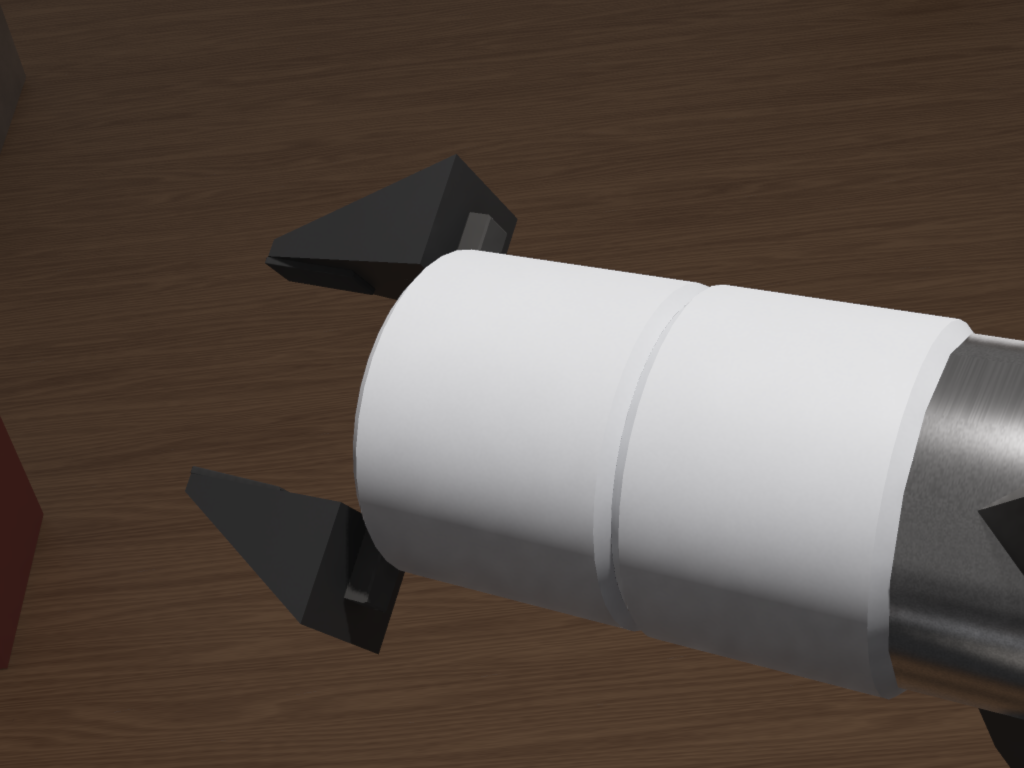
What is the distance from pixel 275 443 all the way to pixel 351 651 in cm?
33.6

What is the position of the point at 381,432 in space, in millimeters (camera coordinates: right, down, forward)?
(-27, 10, 328)

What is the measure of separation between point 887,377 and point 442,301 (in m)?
0.094

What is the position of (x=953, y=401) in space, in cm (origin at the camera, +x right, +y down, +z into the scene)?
(7.8, 0.3, 28.5)

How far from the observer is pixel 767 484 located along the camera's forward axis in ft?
0.950

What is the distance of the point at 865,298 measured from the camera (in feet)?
6.510

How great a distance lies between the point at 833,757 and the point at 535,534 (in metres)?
1.274

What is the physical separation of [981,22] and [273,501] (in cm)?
226.5

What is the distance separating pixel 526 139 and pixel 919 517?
2.067m

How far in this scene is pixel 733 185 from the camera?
2.181 m

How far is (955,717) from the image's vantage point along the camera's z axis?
60.25 inches

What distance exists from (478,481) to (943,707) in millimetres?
1324

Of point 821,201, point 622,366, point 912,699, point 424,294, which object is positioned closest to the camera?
point 622,366

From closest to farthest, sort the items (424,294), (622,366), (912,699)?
(622,366), (424,294), (912,699)

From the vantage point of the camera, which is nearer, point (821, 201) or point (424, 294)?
point (424, 294)

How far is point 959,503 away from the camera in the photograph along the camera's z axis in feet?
0.906

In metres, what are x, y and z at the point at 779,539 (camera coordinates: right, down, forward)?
(0.048, 0.028, 0.289)

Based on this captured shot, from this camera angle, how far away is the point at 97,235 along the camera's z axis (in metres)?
2.247

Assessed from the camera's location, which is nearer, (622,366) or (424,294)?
(622,366)

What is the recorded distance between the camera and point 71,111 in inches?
98.22

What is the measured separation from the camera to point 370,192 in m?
2.256

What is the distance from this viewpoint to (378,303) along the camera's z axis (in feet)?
6.804
